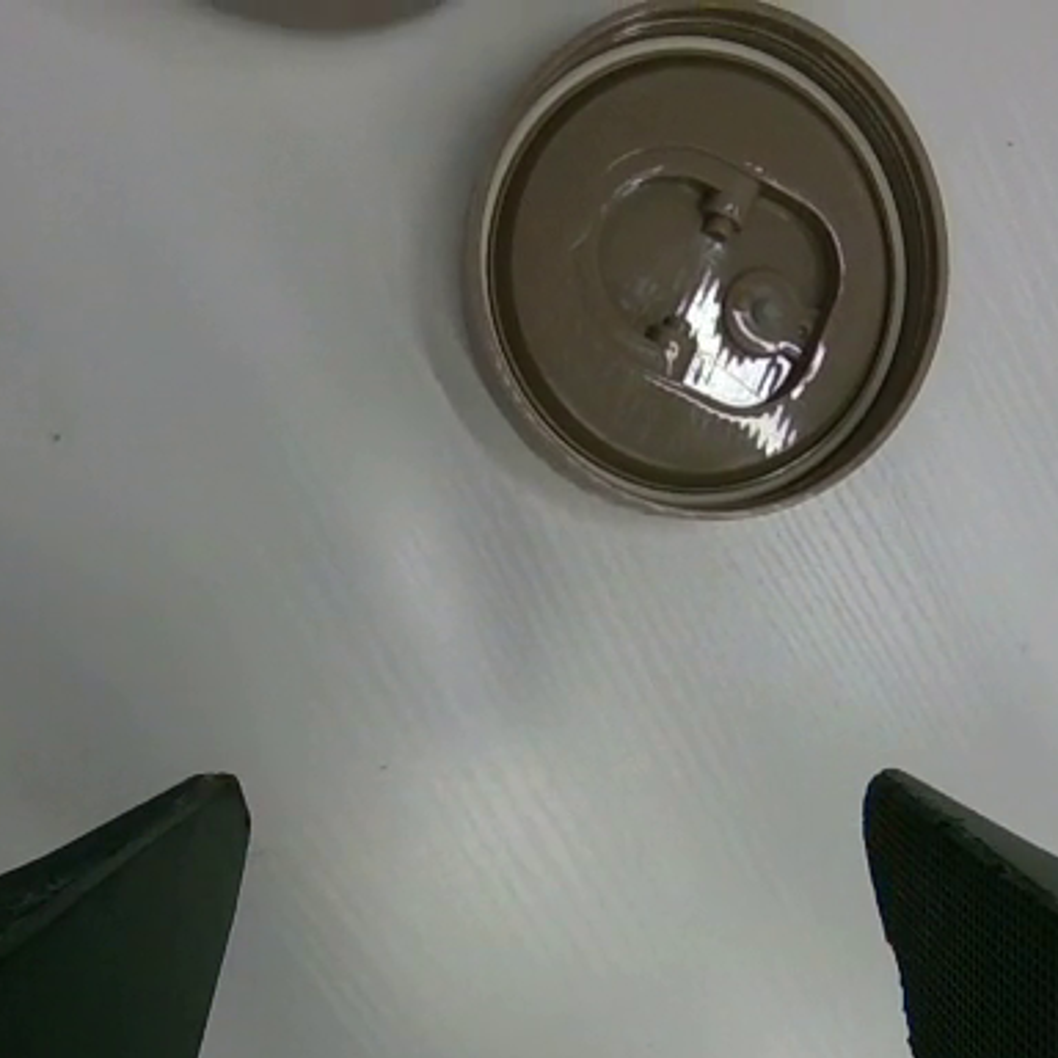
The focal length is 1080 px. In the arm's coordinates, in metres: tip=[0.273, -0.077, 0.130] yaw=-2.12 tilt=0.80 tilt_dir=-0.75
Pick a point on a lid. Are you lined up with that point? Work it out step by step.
Lid: pixel (709, 232)
Going straight down, the gripper lands at: (457, 701)
Offset right in the picture ≈ 0.061 m
Offset up in the picture ≈ 0.111 m
Picture right, in the arm's axes = (cos(yaw), sin(yaw)) = (cos(-2.12), sin(-2.12)) = (-0.522, -0.853)
Picture up, in the arm's axes = (-sin(yaw), cos(yaw)) = (0.853, -0.522)
Move = offset right * picture right + offset up * picture up = 0.061 * (-0.522, -0.853) + 0.111 * (0.853, -0.522) = (0.063, -0.110) m
Target = tip + move = (0.273, -0.077) + (0.063, -0.110) = (0.336, -0.187) m
Distance to move = sqrt(0.063^2 + (-0.110)^2) = 0.127 m
Lined up (within 0.02 m)? 0.127 >= 0.02, so no
